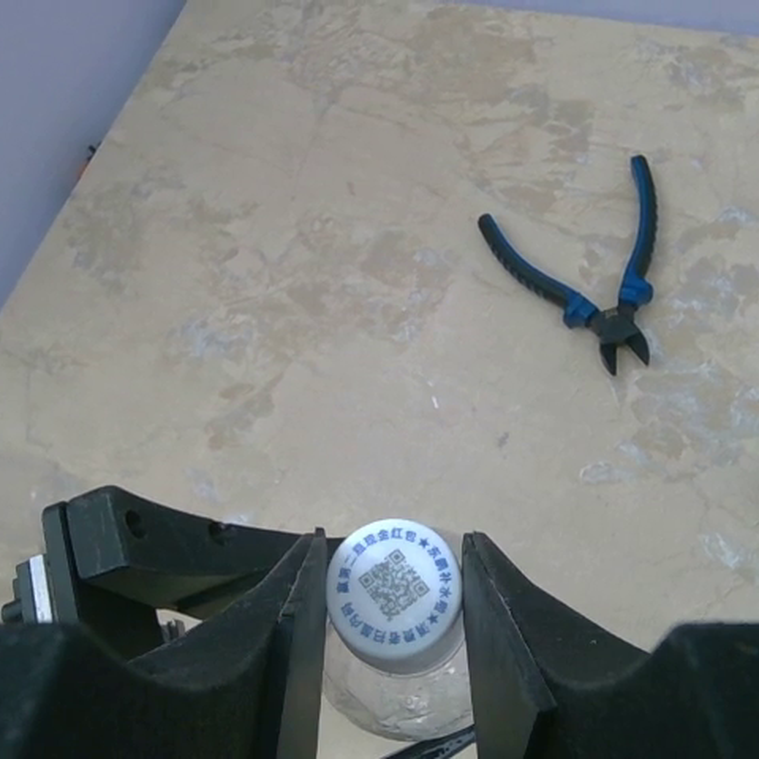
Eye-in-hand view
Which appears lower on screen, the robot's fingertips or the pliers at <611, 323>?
The robot's fingertips.
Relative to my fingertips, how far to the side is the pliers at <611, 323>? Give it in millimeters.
131 right
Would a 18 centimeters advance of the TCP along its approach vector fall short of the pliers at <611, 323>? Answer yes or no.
Yes.
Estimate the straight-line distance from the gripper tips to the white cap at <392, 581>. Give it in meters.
0.011
